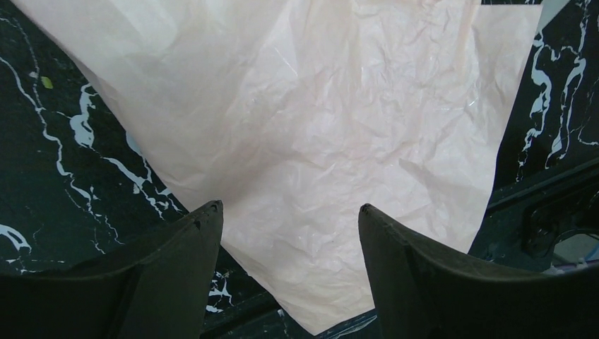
Q: Work out how far the gripper fingertips are from the paper at column 304, row 109.
1: 2 cm
2: 7 cm
3: 3 cm
4: 1 cm
A: 2: 7 cm
